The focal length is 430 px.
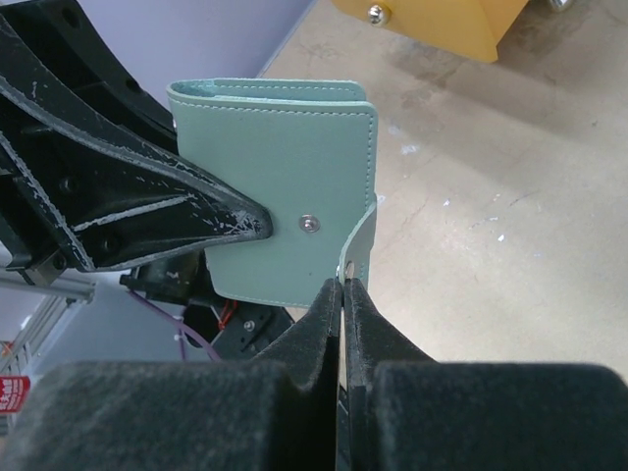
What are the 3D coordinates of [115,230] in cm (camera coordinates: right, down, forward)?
(-8.5, -0.2, 18.9)

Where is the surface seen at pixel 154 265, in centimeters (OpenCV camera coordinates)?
(-17.7, 3.4, 48.9)

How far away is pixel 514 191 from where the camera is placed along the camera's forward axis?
0.409 meters

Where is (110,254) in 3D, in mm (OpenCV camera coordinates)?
(-87, 8, 190)

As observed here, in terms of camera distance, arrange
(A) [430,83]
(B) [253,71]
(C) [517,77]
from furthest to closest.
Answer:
(B) [253,71] → (A) [430,83] → (C) [517,77]

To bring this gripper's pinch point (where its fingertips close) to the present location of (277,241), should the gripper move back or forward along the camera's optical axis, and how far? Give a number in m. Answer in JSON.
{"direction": "forward", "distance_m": 0.038}

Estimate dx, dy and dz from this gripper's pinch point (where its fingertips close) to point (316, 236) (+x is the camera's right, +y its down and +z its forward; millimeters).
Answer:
(-9, -17, 32)

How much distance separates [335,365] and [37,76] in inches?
5.82

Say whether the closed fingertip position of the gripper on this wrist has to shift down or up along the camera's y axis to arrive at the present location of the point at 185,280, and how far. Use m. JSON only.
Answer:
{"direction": "down", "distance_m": 0.035}

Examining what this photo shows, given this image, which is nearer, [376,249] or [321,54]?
[376,249]

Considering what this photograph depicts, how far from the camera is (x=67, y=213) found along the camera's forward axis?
17.6cm

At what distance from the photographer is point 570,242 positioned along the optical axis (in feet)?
1.200

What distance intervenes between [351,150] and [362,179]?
0.012 meters

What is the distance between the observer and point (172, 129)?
18.6 centimetres

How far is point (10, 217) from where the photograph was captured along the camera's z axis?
0.565ft

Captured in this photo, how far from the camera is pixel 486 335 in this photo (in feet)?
1.275

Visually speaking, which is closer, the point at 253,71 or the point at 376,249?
the point at 376,249

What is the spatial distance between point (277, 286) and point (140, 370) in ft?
0.551

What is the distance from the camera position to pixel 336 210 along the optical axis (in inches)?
6.76

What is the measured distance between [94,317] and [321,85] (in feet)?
2.546

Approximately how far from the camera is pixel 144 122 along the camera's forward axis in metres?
0.181

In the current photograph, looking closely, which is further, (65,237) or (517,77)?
(517,77)

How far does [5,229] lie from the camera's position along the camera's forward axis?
0.567ft

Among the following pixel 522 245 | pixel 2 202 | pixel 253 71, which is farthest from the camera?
pixel 253 71

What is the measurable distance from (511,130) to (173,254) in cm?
37.8

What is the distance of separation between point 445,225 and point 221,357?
34.1 cm

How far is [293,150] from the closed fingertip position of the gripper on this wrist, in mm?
53
